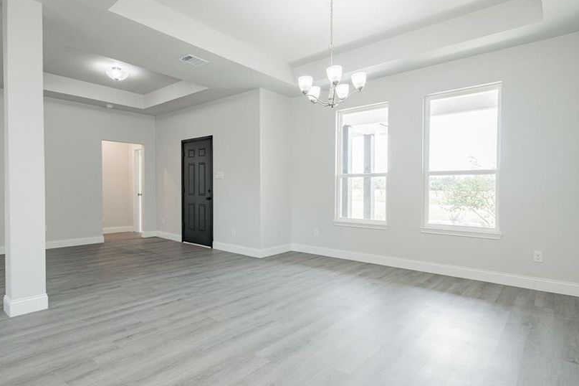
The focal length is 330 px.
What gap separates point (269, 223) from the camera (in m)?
5.87

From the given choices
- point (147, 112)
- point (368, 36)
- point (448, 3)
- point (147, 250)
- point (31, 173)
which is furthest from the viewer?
point (147, 112)

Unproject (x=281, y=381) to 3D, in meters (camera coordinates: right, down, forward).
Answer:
(-0.05, 1.15, 2.03)

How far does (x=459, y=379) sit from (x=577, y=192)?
294cm

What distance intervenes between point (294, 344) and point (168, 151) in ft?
20.7

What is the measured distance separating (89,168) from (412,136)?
6.37 meters

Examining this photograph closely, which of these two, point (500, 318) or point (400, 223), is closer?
point (500, 318)

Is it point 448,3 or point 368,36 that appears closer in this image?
point 448,3

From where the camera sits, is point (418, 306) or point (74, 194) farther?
point (74, 194)

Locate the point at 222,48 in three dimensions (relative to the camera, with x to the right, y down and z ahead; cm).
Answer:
(-88, -190, 437)

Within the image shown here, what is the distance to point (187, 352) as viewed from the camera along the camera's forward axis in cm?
237

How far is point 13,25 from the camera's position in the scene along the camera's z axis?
2.94 m

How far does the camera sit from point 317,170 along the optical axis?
596 centimetres

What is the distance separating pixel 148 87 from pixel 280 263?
14.5 ft

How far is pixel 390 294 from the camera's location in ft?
12.2

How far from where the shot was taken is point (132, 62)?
4532 mm

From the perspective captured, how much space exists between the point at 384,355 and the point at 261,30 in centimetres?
388

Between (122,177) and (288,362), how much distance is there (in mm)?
8354

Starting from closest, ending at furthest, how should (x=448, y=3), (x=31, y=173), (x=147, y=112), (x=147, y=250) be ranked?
(x=31, y=173) < (x=448, y=3) < (x=147, y=250) < (x=147, y=112)

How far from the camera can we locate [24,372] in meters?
2.08

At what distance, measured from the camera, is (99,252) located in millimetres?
6047

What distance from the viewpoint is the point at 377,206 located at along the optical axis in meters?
5.34

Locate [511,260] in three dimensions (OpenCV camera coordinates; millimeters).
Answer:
(2726, 830, 4114)
